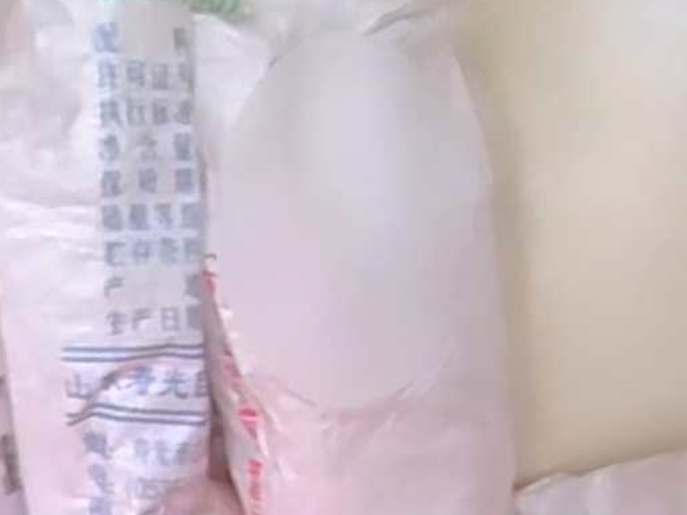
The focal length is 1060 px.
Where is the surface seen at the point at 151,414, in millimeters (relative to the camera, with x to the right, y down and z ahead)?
(-176, 145, 955)

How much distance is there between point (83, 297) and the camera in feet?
2.985

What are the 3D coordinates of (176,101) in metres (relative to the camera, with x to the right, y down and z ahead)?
(-0.144, -0.134, 0.909)

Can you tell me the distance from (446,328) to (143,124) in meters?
0.348

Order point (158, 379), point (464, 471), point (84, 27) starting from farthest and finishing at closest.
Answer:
1. point (464, 471)
2. point (158, 379)
3. point (84, 27)

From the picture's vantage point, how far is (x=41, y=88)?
85.5 cm

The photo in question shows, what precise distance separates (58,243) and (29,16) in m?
0.189

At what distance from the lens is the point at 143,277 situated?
0.917m

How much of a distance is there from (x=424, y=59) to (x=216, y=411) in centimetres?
40.6

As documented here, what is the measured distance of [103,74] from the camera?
0.865m

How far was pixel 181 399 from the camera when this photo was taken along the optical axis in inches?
37.91

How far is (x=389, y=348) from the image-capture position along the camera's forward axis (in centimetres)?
102.0

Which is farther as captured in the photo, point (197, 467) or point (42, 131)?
point (197, 467)

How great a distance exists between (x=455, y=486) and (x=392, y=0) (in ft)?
1.619

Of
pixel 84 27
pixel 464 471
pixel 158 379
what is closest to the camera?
pixel 84 27

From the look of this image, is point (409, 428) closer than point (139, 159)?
No

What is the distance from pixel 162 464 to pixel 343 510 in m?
0.192

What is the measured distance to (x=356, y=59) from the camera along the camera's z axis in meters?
0.999

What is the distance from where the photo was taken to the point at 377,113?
100.3cm

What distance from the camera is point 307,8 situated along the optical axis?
1.124m

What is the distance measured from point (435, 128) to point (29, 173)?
1.244ft

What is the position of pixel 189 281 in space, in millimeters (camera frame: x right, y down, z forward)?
(-139, 21, 943)

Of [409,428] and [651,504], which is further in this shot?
[651,504]
